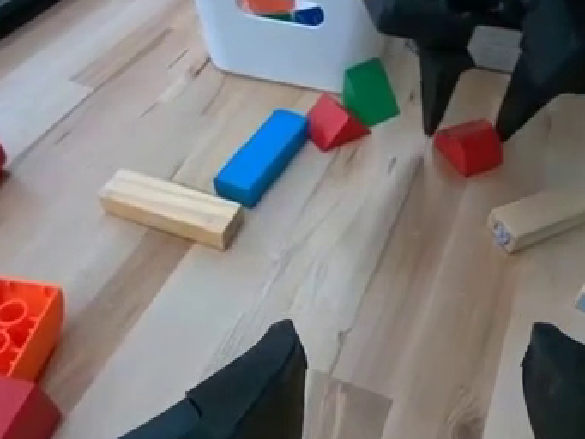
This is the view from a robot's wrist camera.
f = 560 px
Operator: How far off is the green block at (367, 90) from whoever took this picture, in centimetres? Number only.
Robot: 38.0
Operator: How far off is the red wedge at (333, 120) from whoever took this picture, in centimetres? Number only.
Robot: 36.1
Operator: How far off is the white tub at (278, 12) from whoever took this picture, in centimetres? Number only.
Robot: 38.0
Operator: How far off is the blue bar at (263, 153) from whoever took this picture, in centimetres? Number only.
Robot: 33.7
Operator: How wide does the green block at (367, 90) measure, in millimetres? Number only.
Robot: 36
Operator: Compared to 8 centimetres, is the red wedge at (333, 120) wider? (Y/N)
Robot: N
